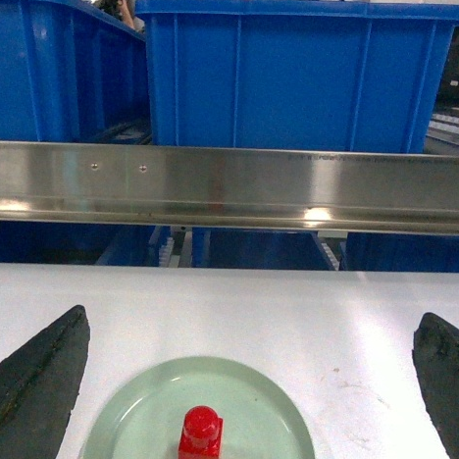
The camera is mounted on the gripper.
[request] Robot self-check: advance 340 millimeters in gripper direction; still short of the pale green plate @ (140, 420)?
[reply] No
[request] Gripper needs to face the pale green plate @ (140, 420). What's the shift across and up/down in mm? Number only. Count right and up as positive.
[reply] (-76, -249)
